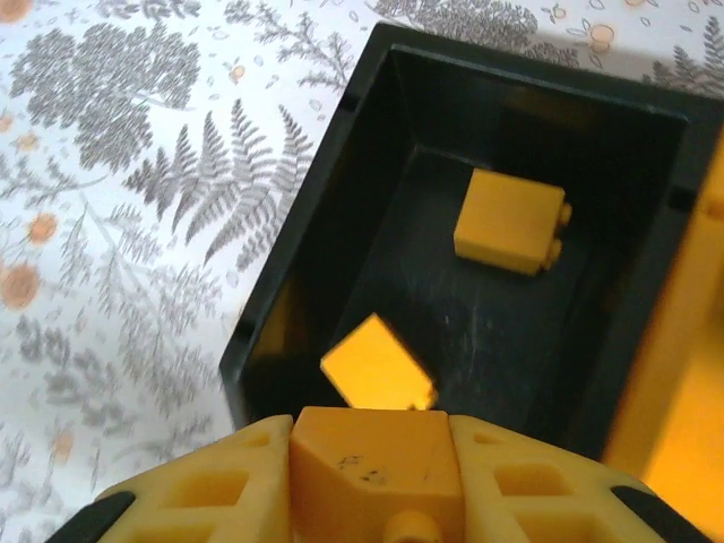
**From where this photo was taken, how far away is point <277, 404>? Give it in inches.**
around 7.5 inches

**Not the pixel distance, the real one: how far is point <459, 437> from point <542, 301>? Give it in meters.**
around 0.141 meters

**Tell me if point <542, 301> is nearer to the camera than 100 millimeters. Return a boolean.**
false

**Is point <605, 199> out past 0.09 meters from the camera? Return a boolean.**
true

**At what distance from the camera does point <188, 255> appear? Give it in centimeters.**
around 25.5 centimeters

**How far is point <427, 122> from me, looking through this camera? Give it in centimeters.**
around 20.6 centimeters

